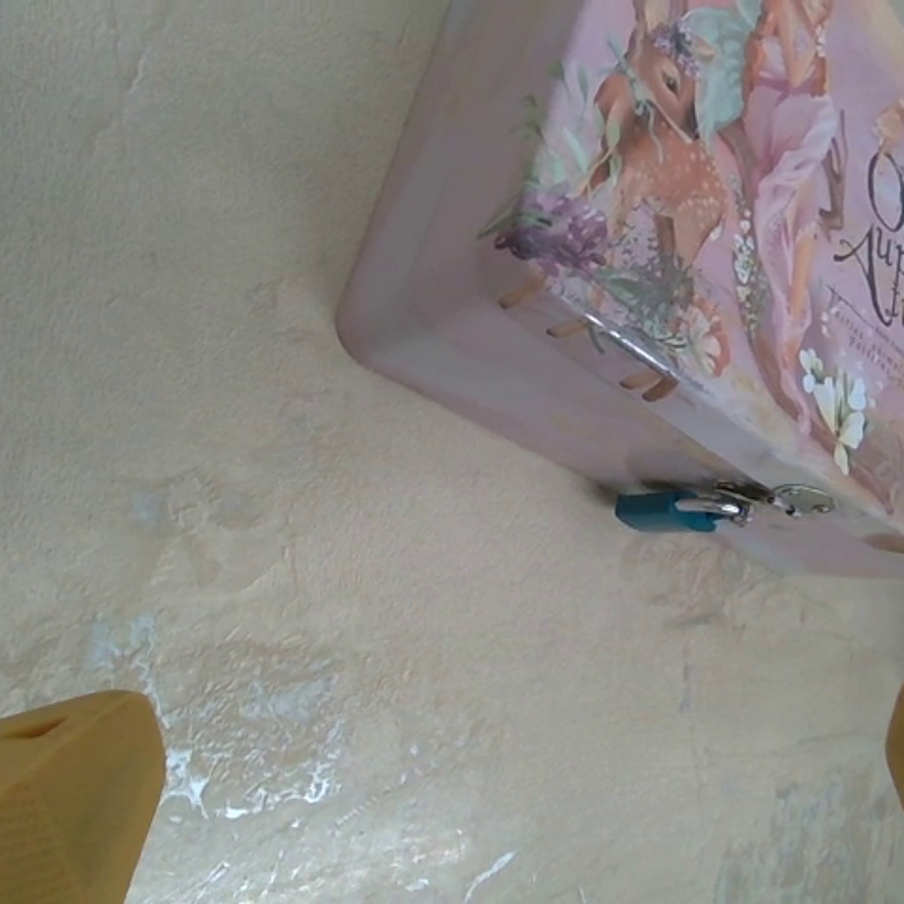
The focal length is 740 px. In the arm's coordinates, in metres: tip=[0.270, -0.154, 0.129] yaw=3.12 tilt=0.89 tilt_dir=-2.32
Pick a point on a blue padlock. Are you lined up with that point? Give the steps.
Blue padlock: pixel (665, 509)
Spot straight below the gripper: (224, 641)
Error right in the picture ≈ 0.124 m
Error up in the picture ≈ 0.038 m
Picture right, in the arm's axes = (cos(yaw), sin(yaw)) = (cos(3.12), sin(3.12)) = (-1.000, 0.022)
Picture up, in the arm's axes = (-sin(yaw), cos(yaw)) = (-0.022, -1.000)
Move = error right × picture right + error up × picture up = 0.124 × (-1.000, 0.022) + 0.038 × (-0.022, -1.000) = (-0.125, -0.035) m
Target = tip + move = (0.270, -0.154) + (-0.125, -0.035) = (0.145, -0.189) m
Length of the move = √((-0.125)² + (-0.035)²) = 0.130 m
Lined up (within 0.02 m)? 0.130 ≥ 0.02, so no
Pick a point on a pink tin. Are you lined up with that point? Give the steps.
Pink tin: pixel (773, 283)
Spot straight below the gripper: (224, 641)
Error right in the picture ≈ 0.106 m
Error up in the picture ≈ 0.093 m
Picture right, in the arm's axes = (cos(yaw), sin(yaw)) = (cos(3.12), sin(3.12)) = (-1.000, 0.022)
Picture up, in the arm's axes = (-sin(yaw), cos(yaw)) = (-0.022, -1.000)
Move = error right × picture right + error up × picture up = 0.106 × (-1.000, 0.022) + 0.093 × (-0.022, -1.000) = (-0.108, -0.091) m
Target = tip + move = (0.270, -0.154) + (-0.108, -0.091) = (0.162, -0.245) m
Length of the move = √((-0.108)² + (-0.091)²) = 0.141 m
Lined up (within 0.02 m)? 0.141 ≥ 0.02, so no
